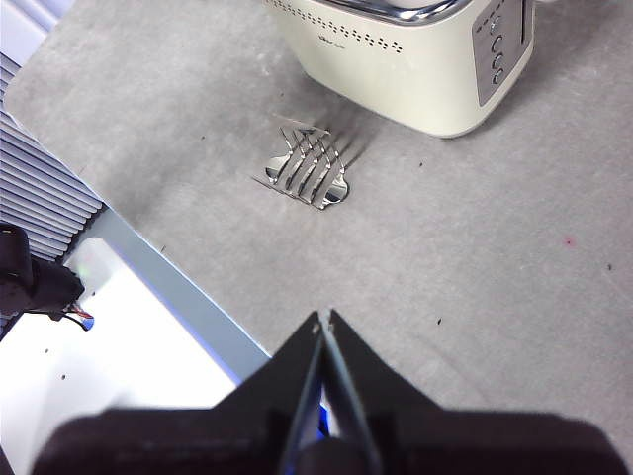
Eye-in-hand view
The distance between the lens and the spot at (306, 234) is 49 centimeters.
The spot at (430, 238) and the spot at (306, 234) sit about 14 centimeters from each other.
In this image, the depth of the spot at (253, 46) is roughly 62 centimeters.
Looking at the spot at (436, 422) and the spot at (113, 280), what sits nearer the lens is the spot at (436, 422).
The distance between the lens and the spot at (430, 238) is 44 centimeters.
